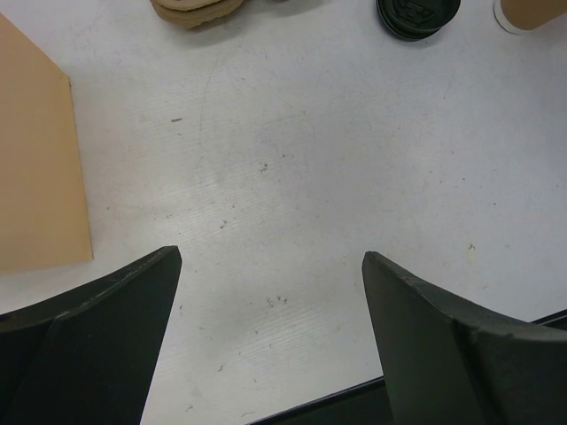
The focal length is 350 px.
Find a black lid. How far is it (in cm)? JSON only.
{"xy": [414, 19], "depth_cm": 40.7}
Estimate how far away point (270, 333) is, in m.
0.384
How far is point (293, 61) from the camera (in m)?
0.411
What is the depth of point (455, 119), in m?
0.423
